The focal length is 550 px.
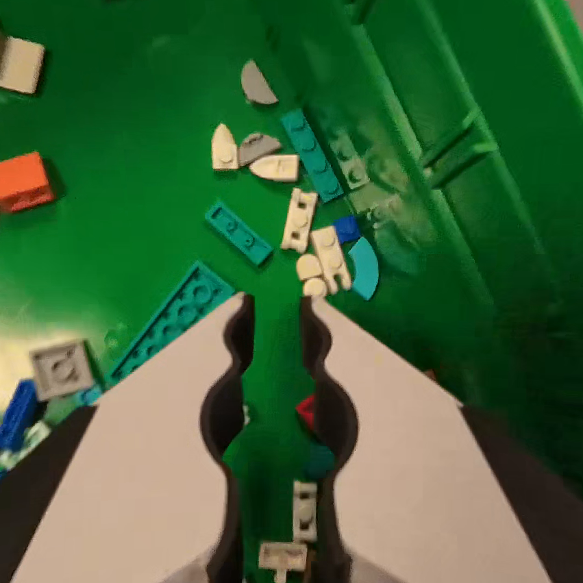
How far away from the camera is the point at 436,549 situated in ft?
0.223

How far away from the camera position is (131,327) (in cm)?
18.1

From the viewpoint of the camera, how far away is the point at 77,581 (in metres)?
0.063

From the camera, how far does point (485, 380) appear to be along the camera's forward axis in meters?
0.163

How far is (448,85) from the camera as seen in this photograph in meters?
0.131

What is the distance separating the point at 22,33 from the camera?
0.189 m

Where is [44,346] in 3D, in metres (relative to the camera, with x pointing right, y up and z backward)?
(-0.080, -0.020, -0.176)

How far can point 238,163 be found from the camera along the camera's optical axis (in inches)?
7.56

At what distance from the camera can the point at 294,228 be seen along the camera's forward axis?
191mm

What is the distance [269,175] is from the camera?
192mm
